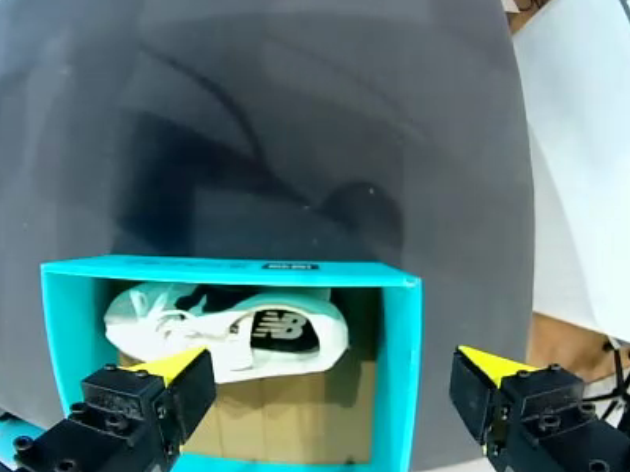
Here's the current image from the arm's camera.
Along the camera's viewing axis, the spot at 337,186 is 40cm out.
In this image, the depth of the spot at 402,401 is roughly 28cm.
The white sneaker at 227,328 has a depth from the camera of 30cm.
